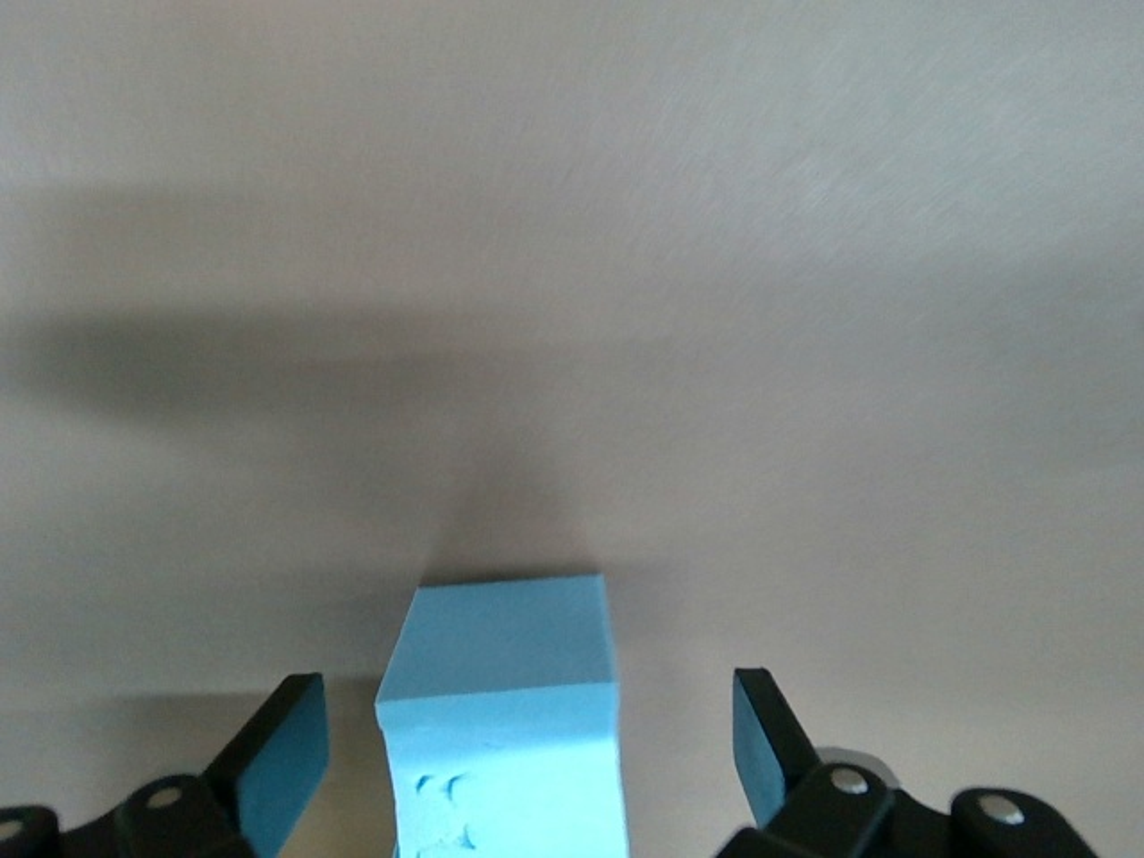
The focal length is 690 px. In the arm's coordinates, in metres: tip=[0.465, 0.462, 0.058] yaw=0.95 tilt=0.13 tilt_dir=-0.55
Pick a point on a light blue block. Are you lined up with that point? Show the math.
Light blue block: at (497, 698)
Spot straight below the gripper: (530, 683)
Offset right in the picture ≈ -0.007 m
Offset up in the picture ≈ 0.000 m
Picture right, in the arm's axes = (cos(yaw), sin(yaw)) = (cos(0.95), sin(0.95)) = (0.582, 0.813)
Picture up, in the arm's axes = (-sin(yaw), cos(yaw)) = (-0.813, 0.582)
Move = offset right * picture right + offset up * picture up = -0.007 * (0.582, 0.813) + 0.000 * (-0.813, 0.582) = (-0.004, -0.006) m
Goal = tip + move = (0.465, 0.462) + (-0.004, -0.006) = (0.461, 0.456) m
Distance to move = sqrt((-0.004)^2 + (-0.006)^2) = 0.007 m
Lined up (within 0.02 m)? 0.007 < 0.02, so yes
